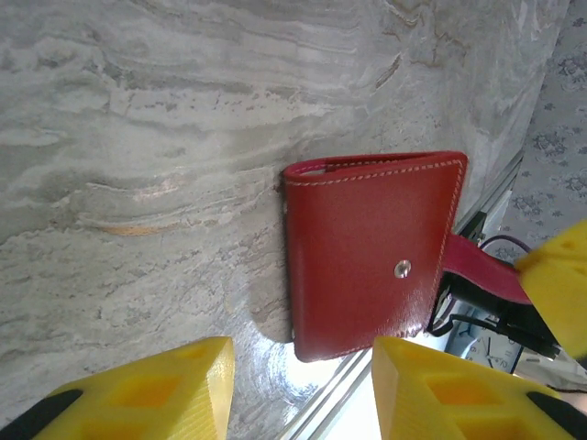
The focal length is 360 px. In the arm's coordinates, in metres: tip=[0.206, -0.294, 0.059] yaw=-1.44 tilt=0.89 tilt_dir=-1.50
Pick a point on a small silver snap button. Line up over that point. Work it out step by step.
Small silver snap button: at (401, 269)
Going straight down, the gripper lands at: (191, 282)
Offset right in the image ≈ 0.086 m
Offset up in the image ≈ -0.024 m, ignoring height (the point only appears above the landing spot because of the viewpoint)
Image right, in the arm's axes = (cos(yaw), sin(yaw)) = (cos(-1.44), sin(-1.44)) = (0.130, -0.991)
Image up, in the arm's axes = (-sin(yaw), cos(yaw)) = (0.991, 0.130)
Move = offset right × image right + offset up × image up = 0.086 × (0.130, -0.991) + (-0.024) × (0.991, 0.130) = (-0.013, -0.088) m
New position = tip + move = (0.206, -0.294) + (-0.013, -0.088) = (0.193, -0.382) m
Distance to move = √((-0.013)² + (-0.088)²) = 0.089 m
Lined up before the move (within 0.02 m)? 0.089 ≥ 0.02, so no
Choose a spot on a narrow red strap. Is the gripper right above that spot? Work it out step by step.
Narrow red strap: at (477, 269)
Going straight down, the gripper lands at: (191, 282)
Offset right in the image ≈ 0.113 m
Offset up in the image ≈ -0.028 m, ignoring height (the point only appears above the landing spot because of the viewpoint)
Image right, in the arm's axes = (cos(yaw), sin(yaw)) = (cos(-1.44), sin(-1.44)) = (0.130, -0.991)
Image up, in the arm's axes = (-sin(yaw), cos(yaw)) = (0.991, 0.130)
Move = offset right × image right + offset up × image up = 0.113 × (0.130, -0.991) + (-0.028) × (0.991, 0.130) = (-0.013, -0.116) m
New position = tip + move = (0.206, -0.294) + (-0.013, -0.116) = (0.193, -0.410) m
Distance to move = √((-0.013)² + (-0.116)²) = 0.117 m
Lined up (within 0.02 m)? 0.117 ≥ 0.02, so no
